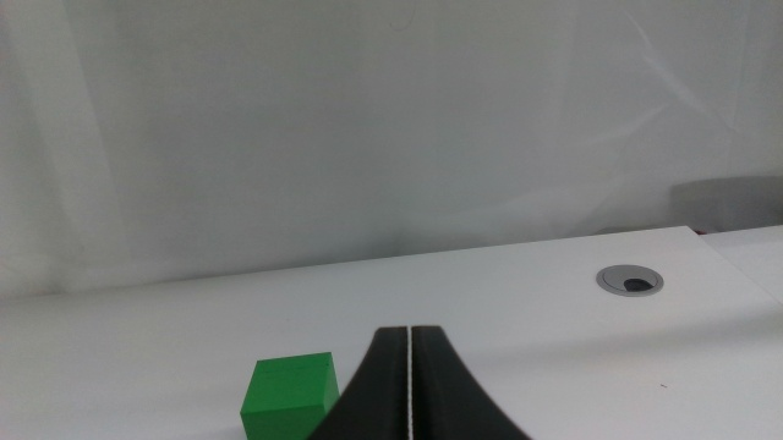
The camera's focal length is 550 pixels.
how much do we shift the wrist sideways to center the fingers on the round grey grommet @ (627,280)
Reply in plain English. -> Estimate: 20.7cm right.
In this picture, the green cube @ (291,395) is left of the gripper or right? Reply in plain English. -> It's left for the green cube @ (291,395).
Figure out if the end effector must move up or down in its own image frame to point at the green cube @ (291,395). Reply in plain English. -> That's a move down.
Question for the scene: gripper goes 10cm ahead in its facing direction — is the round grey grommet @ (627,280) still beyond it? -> Yep
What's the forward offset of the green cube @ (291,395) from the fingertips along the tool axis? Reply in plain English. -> 16.8cm in the pointing direction.
